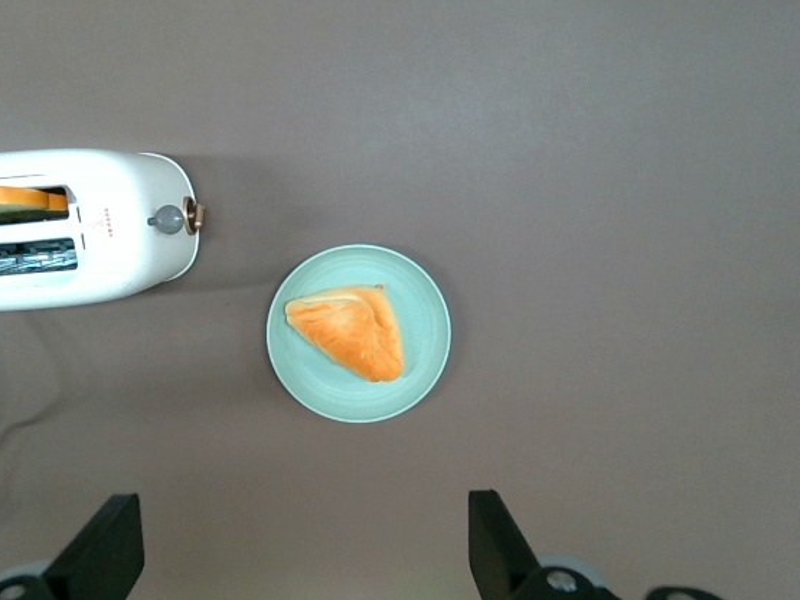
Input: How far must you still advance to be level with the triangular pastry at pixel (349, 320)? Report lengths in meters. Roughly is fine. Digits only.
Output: 0.42
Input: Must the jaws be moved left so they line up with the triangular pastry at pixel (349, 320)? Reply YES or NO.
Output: NO
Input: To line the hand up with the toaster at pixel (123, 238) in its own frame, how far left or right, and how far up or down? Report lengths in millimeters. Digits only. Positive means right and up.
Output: [-171, 62]
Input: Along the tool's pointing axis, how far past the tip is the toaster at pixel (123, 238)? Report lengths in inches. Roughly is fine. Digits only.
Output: 12
